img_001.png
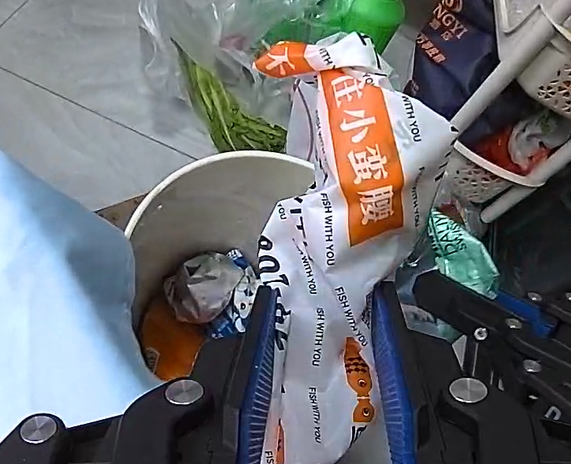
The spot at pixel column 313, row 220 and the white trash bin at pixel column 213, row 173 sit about 8.9 inches from each other.
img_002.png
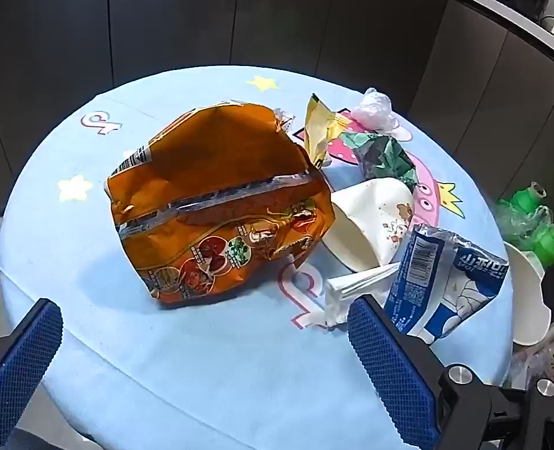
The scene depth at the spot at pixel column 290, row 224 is 10.5 inches.
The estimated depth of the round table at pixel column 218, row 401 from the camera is 8.3 inches.
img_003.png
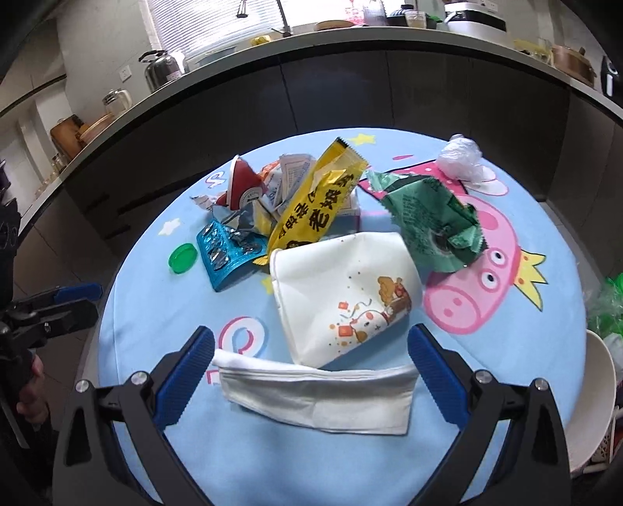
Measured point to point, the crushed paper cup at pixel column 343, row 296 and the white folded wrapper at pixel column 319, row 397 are 2.3 inches apart.
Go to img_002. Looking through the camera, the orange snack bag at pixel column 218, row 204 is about 9.8 inches away.
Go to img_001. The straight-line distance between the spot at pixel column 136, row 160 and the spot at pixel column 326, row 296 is 30.9 inches.
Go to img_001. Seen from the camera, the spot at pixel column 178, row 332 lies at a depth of 17.0 inches.
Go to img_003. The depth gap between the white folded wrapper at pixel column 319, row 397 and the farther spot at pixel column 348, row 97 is 20.9 inches.
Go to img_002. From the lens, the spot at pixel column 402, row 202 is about 12.2 inches away.
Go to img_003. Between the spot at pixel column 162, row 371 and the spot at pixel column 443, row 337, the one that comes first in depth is the spot at pixel column 162, row 371.
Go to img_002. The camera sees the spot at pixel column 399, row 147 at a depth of 14.4 inches.
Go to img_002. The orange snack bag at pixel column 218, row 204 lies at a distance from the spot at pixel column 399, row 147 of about 8.8 inches.
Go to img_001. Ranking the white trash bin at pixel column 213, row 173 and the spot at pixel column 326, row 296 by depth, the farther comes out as the white trash bin at pixel column 213, row 173.
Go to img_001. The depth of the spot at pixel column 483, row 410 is 2.8 inches.
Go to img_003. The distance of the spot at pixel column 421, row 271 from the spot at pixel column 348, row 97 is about 28.2 inches.
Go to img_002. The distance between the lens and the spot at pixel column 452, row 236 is 7.9 inches.
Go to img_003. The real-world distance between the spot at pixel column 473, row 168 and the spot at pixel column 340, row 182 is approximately 6.5 inches.
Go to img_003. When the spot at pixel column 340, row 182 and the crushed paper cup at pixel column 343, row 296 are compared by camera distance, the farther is the spot at pixel column 340, row 182.
